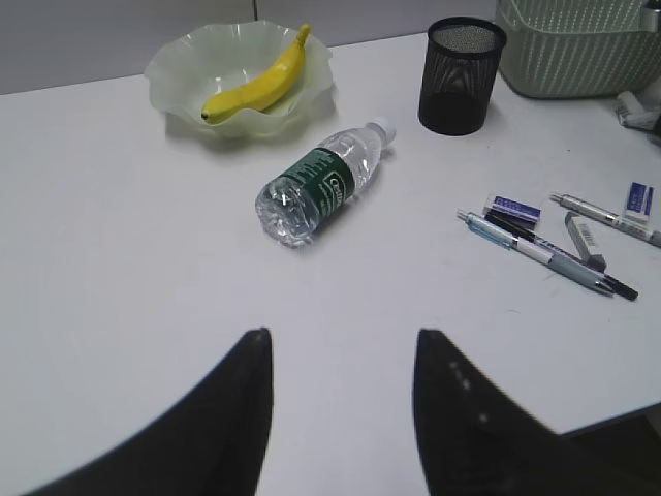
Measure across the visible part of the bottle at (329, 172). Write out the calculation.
Physical span ≈ 16.4 cm
Edges: (267, 233), (381, 124)
Apparent span = √((381 - 267)² + (233 - 124)²) = 158 px
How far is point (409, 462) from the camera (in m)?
0.341
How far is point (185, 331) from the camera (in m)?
0.410
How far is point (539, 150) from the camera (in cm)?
55.9
